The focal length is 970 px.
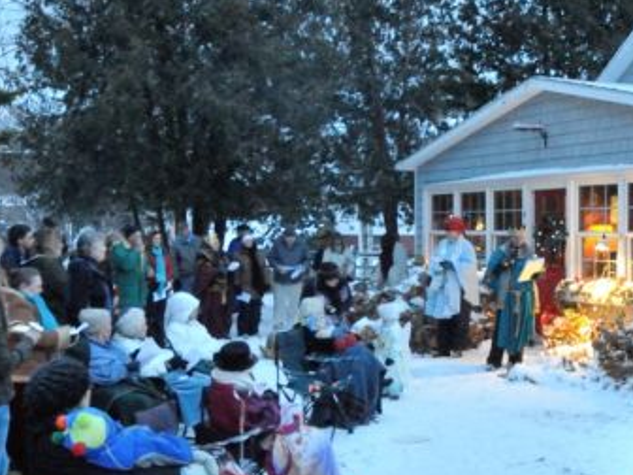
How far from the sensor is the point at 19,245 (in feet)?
27.6

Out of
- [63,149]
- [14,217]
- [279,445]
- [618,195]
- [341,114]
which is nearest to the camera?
[279,445]

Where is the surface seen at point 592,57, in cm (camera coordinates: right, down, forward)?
(678, -442, 2376)

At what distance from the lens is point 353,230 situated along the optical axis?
1293 inches

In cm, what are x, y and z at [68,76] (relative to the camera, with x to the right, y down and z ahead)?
(-457, -297, 1790)

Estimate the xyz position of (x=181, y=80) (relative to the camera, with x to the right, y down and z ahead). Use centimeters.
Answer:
(-246, -287, 1773)

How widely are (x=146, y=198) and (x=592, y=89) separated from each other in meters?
9.38

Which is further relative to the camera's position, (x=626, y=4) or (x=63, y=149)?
(x=626, y=4)

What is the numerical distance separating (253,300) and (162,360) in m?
7.14

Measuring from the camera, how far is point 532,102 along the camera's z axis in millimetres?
12941

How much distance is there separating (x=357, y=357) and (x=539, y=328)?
5.05 m

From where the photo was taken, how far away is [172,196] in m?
18.2

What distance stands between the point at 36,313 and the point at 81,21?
1354 cm

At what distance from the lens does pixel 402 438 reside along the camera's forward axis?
7.93 meters

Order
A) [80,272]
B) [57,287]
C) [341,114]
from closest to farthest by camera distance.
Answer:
1. [57,287]
2. [80,272]
3. [341,114]

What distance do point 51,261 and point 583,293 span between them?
6.99m

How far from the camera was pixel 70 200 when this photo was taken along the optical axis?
18537mm

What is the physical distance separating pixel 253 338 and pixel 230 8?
22.7 feet

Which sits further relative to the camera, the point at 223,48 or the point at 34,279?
the point at 223,48

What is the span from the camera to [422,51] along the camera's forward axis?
22.7m

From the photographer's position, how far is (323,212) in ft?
67.3

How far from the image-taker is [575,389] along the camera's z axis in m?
9.84
